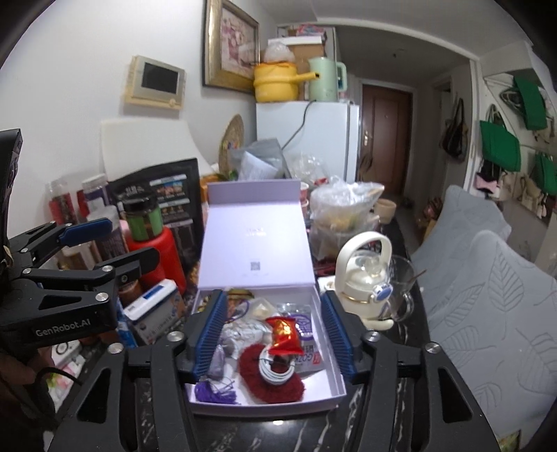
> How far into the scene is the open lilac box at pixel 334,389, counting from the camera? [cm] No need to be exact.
24
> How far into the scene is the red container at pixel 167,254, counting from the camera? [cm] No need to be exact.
38
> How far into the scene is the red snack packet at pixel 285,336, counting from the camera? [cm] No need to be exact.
27
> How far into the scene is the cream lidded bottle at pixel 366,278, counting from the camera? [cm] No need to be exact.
27
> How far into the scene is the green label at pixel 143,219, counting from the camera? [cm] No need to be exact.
33
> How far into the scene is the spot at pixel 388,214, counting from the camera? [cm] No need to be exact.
71
